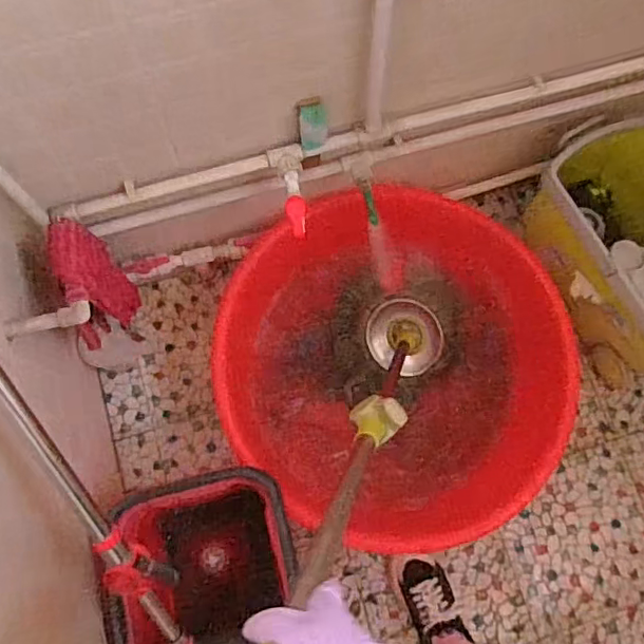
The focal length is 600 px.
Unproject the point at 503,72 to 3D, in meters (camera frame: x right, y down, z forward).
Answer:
(0.283, -0.391, 0.936)

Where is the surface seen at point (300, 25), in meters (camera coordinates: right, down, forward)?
(-0.027, -0.365, 0.738)

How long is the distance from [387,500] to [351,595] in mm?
189

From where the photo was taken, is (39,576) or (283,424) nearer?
(39,576)

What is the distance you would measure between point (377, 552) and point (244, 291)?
55.8cm

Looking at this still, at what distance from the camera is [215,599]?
1.009 meters

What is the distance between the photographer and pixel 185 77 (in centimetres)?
76.7

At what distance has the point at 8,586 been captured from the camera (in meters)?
0.670

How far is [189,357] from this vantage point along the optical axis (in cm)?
120.9

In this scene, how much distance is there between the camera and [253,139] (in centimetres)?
89.8

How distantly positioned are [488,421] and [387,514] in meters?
0.264

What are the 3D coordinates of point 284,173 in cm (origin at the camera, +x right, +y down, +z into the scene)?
(-5.6, -22.1, 89.2)

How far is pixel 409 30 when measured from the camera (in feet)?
2.656

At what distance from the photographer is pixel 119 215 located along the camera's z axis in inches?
36.63

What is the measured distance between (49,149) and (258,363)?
53.2 centimetres

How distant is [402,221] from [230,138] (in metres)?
0.425

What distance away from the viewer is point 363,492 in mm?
1163

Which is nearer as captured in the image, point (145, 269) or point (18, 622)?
point (18, 622)

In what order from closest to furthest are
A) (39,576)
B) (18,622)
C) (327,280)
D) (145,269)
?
(18,622), (39,576), (145,269), (327,280)

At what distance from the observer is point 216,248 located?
44.63 inches

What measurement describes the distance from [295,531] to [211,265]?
54.9cm

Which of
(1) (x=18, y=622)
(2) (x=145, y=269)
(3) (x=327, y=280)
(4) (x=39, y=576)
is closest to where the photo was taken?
(1) (x=18, y=622)

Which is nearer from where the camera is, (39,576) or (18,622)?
(18,622)
